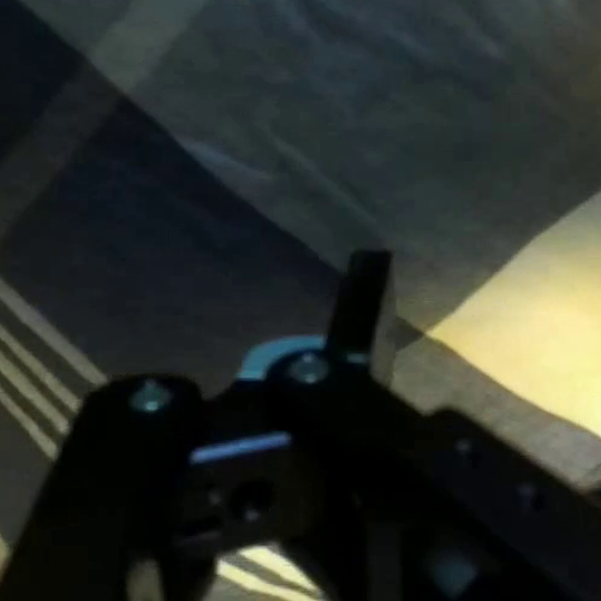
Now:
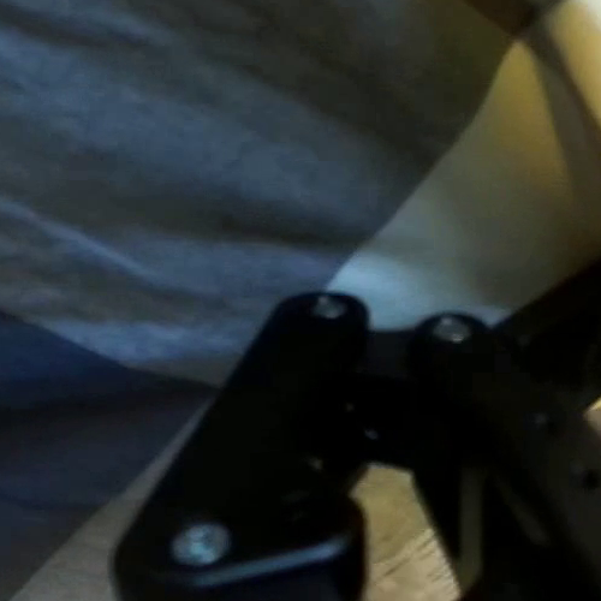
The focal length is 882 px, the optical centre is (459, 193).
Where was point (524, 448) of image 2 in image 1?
on the gripper
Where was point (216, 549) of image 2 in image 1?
on the gripper
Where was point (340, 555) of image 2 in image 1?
on the gripper
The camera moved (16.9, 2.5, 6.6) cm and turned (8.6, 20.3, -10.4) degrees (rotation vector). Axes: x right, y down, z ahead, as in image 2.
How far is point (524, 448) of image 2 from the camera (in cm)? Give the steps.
Match in image 1: it moves with the camera, so can't triangulate
Depth by eye ~ 9.6 cm
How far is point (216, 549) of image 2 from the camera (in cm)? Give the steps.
Match in image 1: it moves with the camera, so can't triangulate
Depth by eye ~ 8.4 cm
